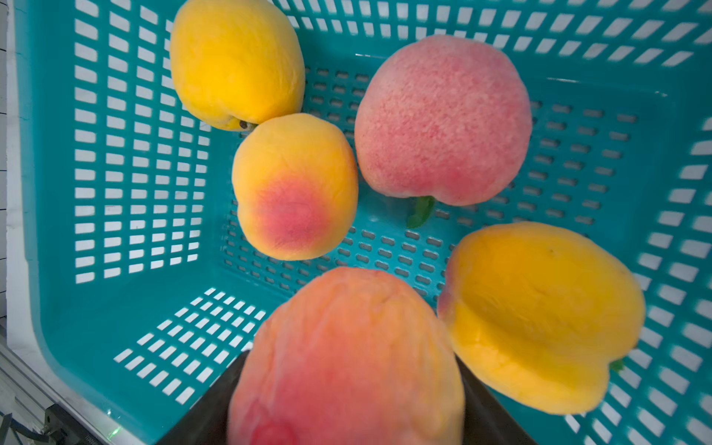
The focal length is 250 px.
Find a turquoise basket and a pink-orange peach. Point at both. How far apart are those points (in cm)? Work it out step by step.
Turquoise basket: pixel (154, 291), depth ≈ 19.9 cm
Pink-orange peach: pixel (443, 118), depth ≈ 9.8 cm
Gap in the image plane ≈ 21.1 cm
Depth gap = 19.9 - 9.8 = 10.1 cm
Total distance = √(gap in the image plane² + depth gap²) = √(21.1² + 10.1²) = 23.4 cm
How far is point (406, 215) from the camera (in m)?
0.175
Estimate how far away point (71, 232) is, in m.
0.151
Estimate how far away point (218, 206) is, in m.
0.223
